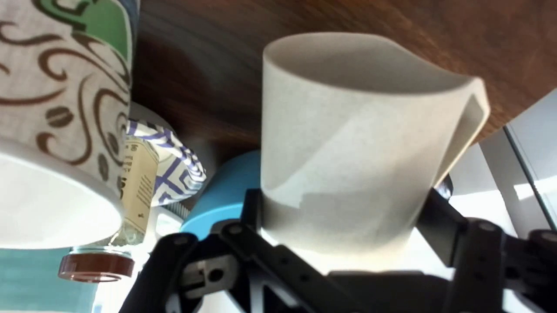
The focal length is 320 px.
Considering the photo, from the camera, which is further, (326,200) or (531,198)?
(531,198)

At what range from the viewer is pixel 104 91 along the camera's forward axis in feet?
0.35

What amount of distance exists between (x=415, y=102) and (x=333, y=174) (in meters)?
0.04

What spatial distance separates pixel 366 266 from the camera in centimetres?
14.4

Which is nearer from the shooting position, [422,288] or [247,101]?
[422,288]

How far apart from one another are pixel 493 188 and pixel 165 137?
1.82 metres

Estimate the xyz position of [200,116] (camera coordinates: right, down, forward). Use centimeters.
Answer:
(-6.0, -3.1, 24.0)

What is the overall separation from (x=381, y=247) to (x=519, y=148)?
1.94 m

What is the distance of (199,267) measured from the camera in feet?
0.36

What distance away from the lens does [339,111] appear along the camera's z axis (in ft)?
0.33

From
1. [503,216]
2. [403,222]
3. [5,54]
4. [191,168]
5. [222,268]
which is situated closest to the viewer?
[5,54]

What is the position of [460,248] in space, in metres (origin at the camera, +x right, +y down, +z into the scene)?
(0.056, 0.028, 0.100)

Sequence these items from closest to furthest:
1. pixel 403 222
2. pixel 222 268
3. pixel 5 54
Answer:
pixel 5 54, pixel 222 268, pixel 403 222

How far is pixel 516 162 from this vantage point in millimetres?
1644

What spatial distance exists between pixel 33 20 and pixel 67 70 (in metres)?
0.02

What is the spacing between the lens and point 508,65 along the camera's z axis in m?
0.21

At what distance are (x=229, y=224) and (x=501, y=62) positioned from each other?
7.96 inches

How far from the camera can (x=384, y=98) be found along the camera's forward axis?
0.10 meters

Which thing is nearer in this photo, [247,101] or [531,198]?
[247,101]

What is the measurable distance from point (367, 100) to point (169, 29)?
0.13 m

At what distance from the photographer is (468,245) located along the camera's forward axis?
0.10 m

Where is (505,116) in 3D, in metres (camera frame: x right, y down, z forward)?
(0.181, -0.033, 0.256)

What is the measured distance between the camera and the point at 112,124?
0.11 meters
